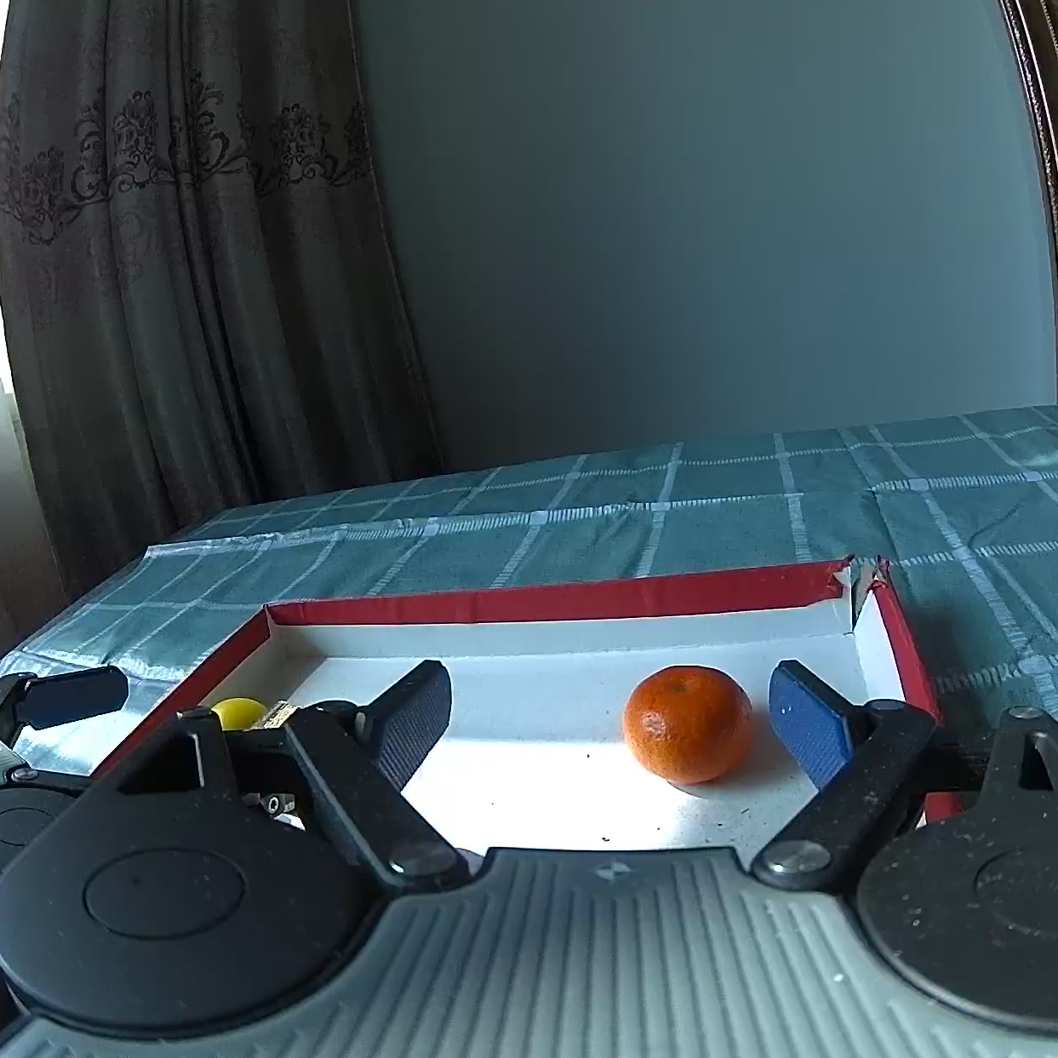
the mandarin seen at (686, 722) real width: 0.04 metres
